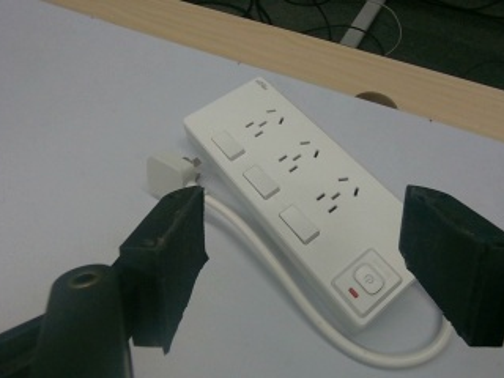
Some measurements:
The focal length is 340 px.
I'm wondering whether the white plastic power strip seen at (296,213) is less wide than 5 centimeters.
No.

